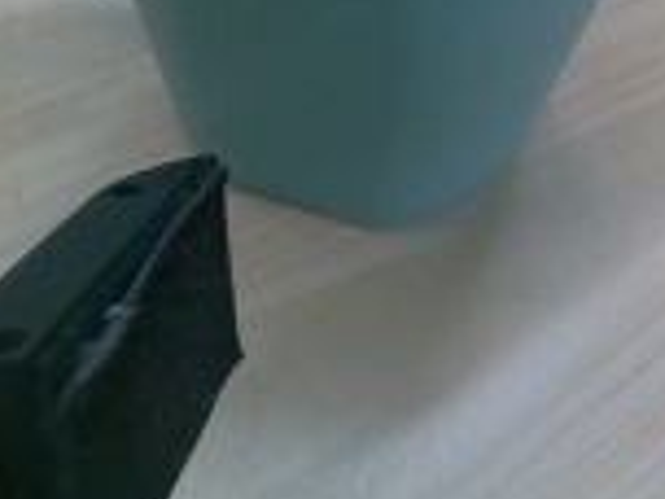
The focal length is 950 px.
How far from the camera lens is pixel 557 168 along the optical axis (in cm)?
18.4

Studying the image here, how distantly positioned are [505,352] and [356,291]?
0.028 m

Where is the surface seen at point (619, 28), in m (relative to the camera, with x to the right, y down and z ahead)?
(0.064, -0.049, 0.203)

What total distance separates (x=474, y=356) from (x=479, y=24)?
6.5cm

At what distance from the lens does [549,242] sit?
0.579 ft

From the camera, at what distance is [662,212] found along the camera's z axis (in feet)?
0.592

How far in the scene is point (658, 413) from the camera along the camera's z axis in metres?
0.161

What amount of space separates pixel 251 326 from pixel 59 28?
75 millimetres

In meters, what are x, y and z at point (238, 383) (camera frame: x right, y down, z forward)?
(-0.014, 0.021, 0.162)

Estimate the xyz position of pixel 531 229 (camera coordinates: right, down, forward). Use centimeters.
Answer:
(3.8, -0.4, 17.7)

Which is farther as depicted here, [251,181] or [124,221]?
[251,181]

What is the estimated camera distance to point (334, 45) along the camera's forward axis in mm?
127

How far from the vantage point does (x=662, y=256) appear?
176 mm

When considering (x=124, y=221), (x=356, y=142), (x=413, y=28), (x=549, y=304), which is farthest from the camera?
(x=549, y=304)

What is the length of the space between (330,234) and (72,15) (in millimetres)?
71

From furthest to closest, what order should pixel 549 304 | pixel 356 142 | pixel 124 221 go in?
pixel 549 304, pixel 356 142, pixel 124 221

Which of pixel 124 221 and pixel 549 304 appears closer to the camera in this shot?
pixel 124 221

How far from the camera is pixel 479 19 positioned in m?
0.121

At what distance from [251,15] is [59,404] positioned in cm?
7.0

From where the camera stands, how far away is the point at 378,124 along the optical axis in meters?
0.144

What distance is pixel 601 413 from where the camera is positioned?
161 millimetres

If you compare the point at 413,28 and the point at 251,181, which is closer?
the point at 413,28

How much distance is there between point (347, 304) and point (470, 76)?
5.2 centimetres
